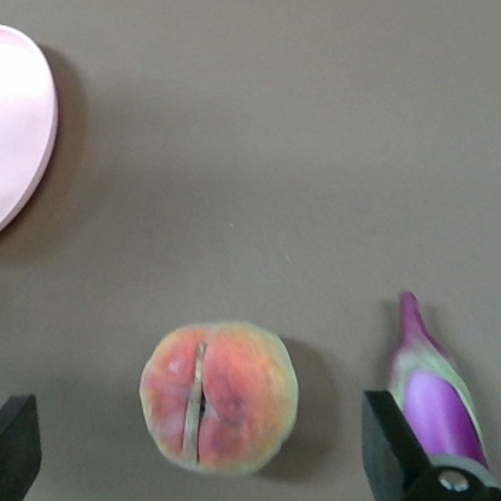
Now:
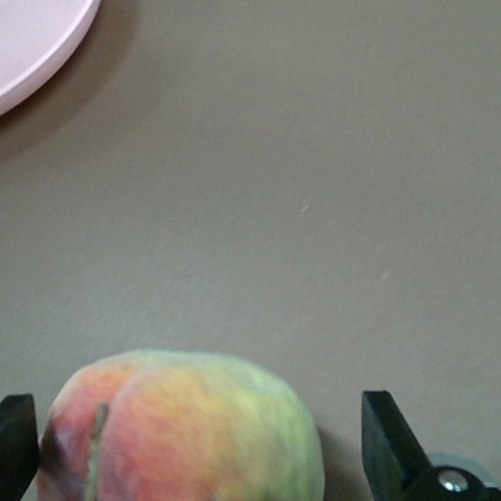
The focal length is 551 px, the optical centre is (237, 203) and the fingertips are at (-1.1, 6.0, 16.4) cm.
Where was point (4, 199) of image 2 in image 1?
[48, 265]
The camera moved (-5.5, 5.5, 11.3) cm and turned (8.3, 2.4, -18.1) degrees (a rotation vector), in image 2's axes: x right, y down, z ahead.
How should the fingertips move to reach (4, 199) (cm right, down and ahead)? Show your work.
Match in image 1: (48, 265)
Lens distortion: small
Corrected for the turn = (48, 265) rotated by (-8.3, -2.4, 18.1) degrees = (-5, 279)
Parallax in y = 279 - 199 = 80 px
Pixels from centre = 279 - 203 = 76 px
Depth = (focal length * move down - pixels from centre * move ahead) / parallax = (551 * 5.5 - 76 * 11.3) / 80 = (3030.5 - 858.8) / 80 = 2171.7 / 80 = 27.1 cm
Right of the camera = (x - centre x) * depth / focal length = (4 - 237) * 27.1 / 551 = -11.5 cm
Down from the camera = (y - centre y) * depth / focal length = (199 - 203) * 27.1 / 551 = -0.2 cm
From the fingertips = (right, down, depth) - fingertips = (-11.5, -0.2, 27.1) - (-1.1, 6.0, 16.4) = (-10.4, -6.2, 10.7) cm
If I closed now, would that point be between the fingertips? no
